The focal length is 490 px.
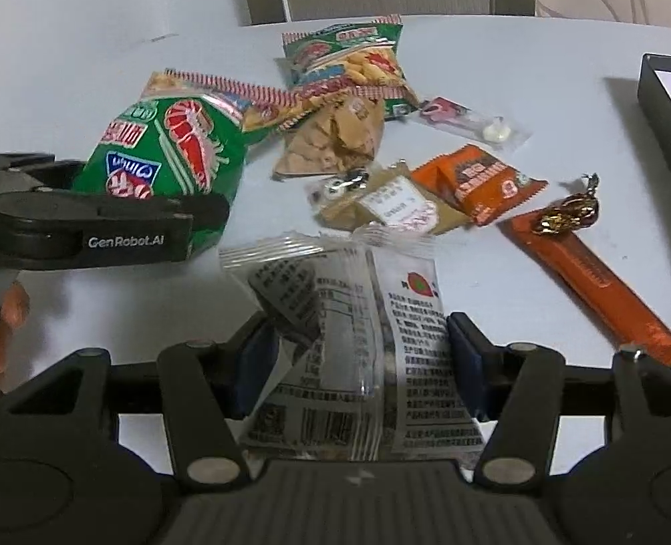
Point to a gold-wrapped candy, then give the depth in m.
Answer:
(567, 214), 0.245 m

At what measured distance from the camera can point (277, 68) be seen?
1.427 feet

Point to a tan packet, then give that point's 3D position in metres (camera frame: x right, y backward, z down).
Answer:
(383,204), at (0.024, -0.250, -0.035)

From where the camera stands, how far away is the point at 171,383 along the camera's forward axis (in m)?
0.08

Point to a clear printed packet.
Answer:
(351,321)

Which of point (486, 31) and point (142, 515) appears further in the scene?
point (486, 31)

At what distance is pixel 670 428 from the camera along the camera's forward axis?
0.192ft

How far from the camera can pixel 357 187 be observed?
0.28m

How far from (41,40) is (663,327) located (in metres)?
0.67

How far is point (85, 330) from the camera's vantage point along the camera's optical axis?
0.26 meters

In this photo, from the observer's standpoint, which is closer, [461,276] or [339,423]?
[339,423]

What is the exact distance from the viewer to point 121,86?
0.47 m

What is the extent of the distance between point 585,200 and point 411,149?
0.12 meters

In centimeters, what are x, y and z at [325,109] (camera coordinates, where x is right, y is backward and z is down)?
(-0.7, -30.1, -10.2)

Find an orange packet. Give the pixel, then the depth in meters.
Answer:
(477, 182), 0.261 meters

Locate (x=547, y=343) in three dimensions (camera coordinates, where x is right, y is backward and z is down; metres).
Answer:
(0.096, -0.212, 0.034)

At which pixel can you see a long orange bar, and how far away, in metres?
[597,285], 0.214 metres

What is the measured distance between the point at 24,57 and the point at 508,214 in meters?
0.56

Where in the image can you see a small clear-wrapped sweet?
[488, 127]

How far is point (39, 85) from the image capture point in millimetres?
507

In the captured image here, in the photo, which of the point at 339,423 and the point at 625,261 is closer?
the point at 339,423

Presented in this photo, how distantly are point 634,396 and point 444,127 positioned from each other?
0.950ft

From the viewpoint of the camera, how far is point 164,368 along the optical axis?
87 millimetres
